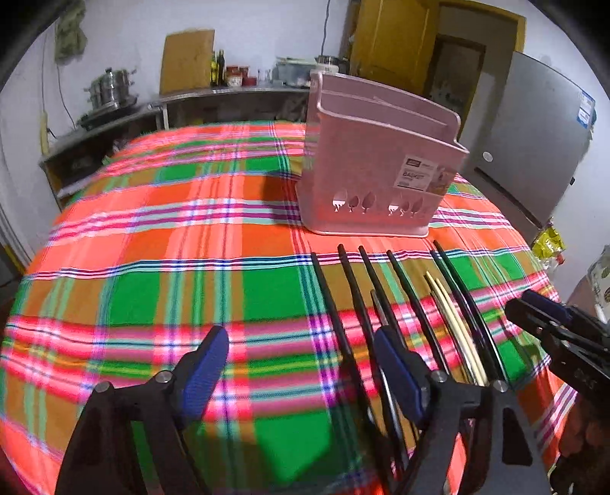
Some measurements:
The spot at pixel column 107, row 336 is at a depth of 0.118 m.
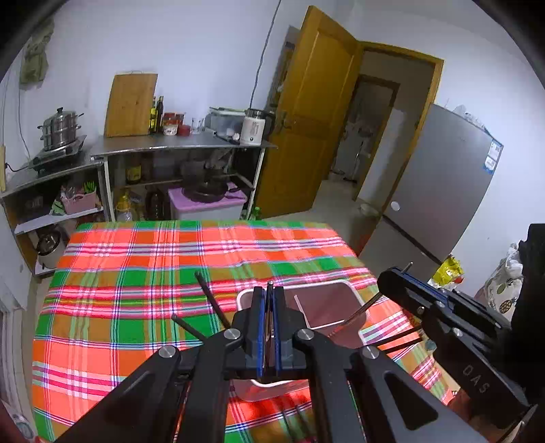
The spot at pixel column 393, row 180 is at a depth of 2.452 m.
